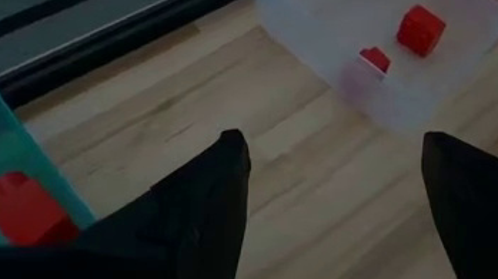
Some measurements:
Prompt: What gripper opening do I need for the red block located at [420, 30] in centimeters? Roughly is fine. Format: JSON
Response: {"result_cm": 4}

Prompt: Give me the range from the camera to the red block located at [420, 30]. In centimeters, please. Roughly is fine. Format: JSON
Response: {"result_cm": 39}

